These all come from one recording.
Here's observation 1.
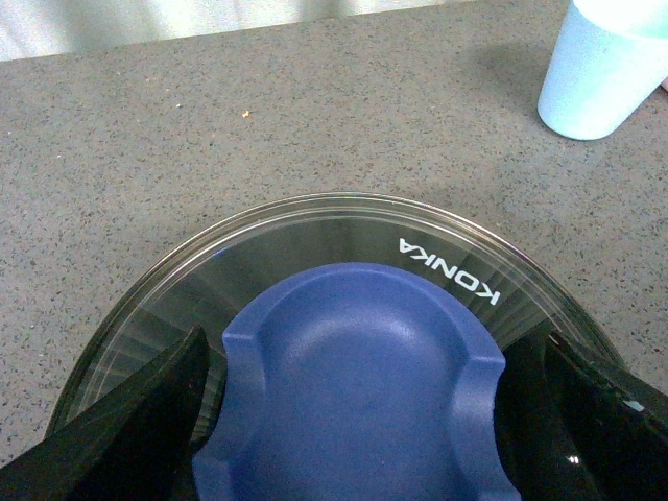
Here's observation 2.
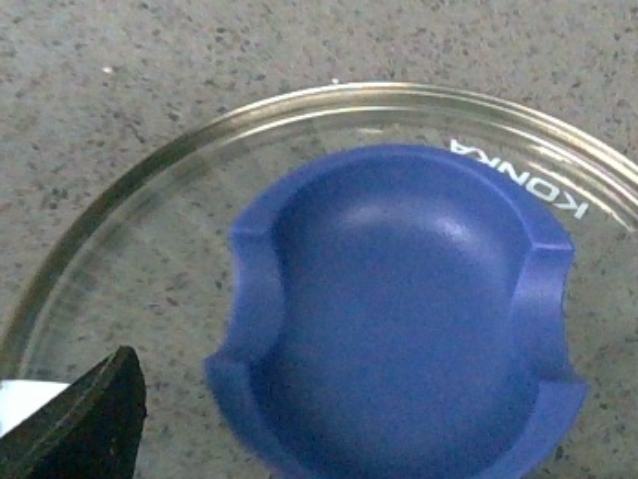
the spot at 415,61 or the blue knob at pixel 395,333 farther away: spot at 415,61
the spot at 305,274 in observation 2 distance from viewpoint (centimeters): 11.5
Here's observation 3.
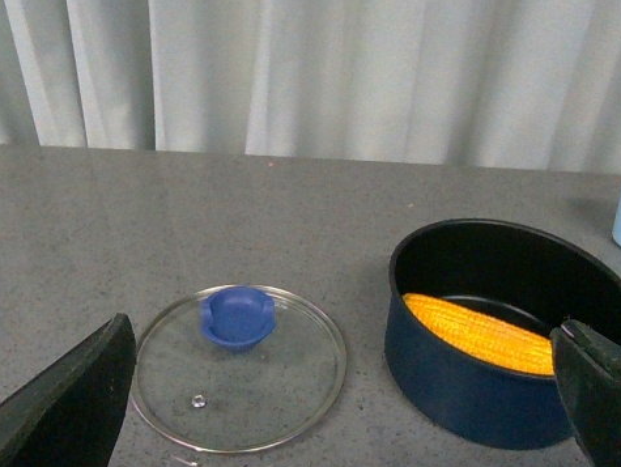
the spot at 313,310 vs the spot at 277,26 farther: spot at 277,26
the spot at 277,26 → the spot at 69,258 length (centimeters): 35.9
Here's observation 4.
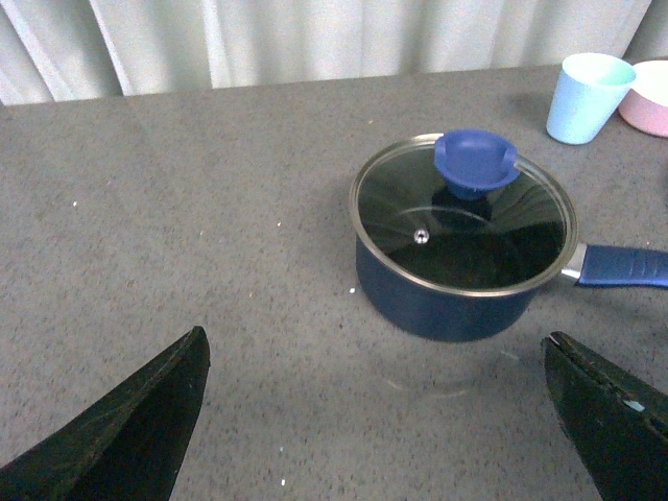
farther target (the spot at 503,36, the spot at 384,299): spot at 503,36
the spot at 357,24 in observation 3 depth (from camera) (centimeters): 64.2
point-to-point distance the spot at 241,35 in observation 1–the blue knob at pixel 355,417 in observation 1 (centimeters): 38.9
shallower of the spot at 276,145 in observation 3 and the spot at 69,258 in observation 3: spot at 69,258 in observation 3
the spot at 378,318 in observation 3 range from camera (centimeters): 45.9
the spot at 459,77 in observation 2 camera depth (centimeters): 20.3
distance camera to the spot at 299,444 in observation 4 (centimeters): 28.9
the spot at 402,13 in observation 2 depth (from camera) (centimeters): 22.0
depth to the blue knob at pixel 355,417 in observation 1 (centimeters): 8.1
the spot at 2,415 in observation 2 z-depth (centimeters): 15.3
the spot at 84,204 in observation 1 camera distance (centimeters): 27.2
